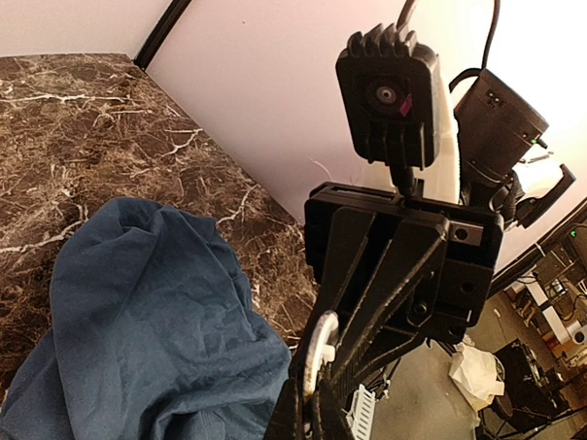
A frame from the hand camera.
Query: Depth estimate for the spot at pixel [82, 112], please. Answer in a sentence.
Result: I'd say 44.9 cm.
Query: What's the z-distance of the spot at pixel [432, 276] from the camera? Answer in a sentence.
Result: The spot at pixel [432, 276] sits about 13.8 cm away.
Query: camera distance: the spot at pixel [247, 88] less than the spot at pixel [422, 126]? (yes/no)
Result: no
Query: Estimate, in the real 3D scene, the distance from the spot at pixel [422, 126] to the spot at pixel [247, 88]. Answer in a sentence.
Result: It's about 63.8 cm.
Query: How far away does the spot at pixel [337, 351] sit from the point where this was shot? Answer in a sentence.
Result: The camera is 10.5 cm from the spot at pixel [337, 351].
